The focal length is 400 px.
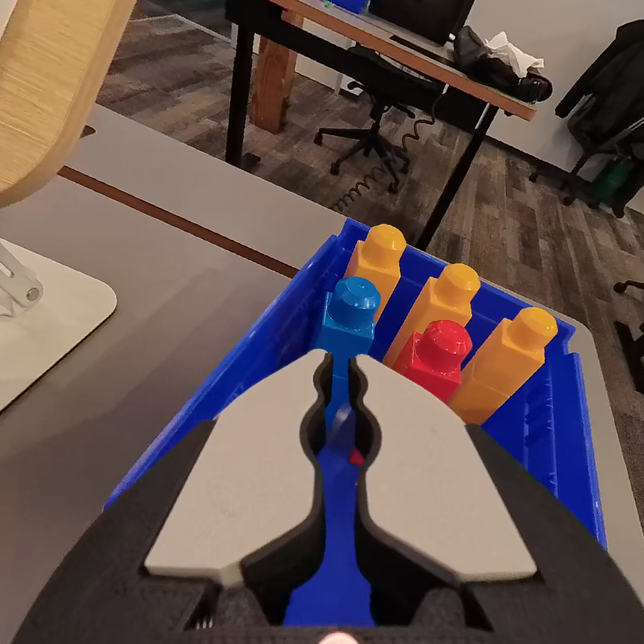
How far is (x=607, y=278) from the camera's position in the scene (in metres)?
2.734

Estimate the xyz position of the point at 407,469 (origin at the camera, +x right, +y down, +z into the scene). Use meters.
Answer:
(0.018, 0.032, 0.079)

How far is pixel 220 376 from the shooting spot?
20.0 centimetres

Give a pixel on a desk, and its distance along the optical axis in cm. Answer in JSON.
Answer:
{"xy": [383, 33], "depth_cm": 147.3}

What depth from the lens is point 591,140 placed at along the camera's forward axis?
3450mm

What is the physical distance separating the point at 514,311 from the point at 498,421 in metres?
0.096

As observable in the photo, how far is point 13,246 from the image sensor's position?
1.187 ft

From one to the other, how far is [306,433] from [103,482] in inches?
8.38

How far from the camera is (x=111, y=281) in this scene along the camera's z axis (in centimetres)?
37.0

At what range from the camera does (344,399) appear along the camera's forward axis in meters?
0.267

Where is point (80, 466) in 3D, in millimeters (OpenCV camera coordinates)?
(-150, 93, 245)

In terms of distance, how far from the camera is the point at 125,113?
241.1 centimetres

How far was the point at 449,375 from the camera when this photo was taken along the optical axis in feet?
0.732

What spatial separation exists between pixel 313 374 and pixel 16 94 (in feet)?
0.481

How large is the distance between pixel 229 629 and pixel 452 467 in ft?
0.169
